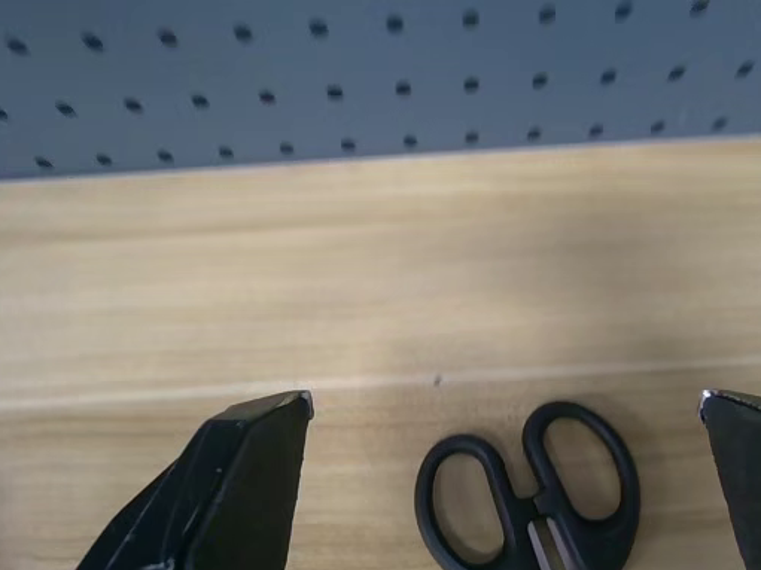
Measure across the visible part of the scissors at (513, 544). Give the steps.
Physical span ≈ 5.8 cm
Endpoints: (422, 536), (628, 555)
Apparent span = sqrt((628 - 422)^2 + (555 - 536)^2) = 207 px
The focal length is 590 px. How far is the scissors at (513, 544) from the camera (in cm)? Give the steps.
Distance = focal length * physical span / apparent span = 590 * 5.8 / 207 = 16.5 cm
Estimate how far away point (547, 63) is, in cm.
19.2
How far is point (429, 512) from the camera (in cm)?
17.2
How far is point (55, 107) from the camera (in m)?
0.204
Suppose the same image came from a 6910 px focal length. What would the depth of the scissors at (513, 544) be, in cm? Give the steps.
Distance = focal length * physical span / apparent span = 6910 * 5.8 / 207 = 193.6 cm
